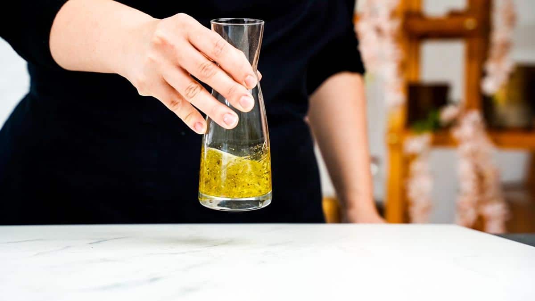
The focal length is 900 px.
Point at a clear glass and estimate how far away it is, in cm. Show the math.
Location: (240, 143)
Opposite edges: (233, 209), (245, 20)
Apparent size = √((245 - 233)² + (209 - 20)²) = 189 px
True size ≈ 17.5 cm
Distance = focal length · true size / apparent size = 900 · 17.5 / 189 = 83.3 cm
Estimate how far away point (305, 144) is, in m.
1.106
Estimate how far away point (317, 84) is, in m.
1.164
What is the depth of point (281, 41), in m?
1.051
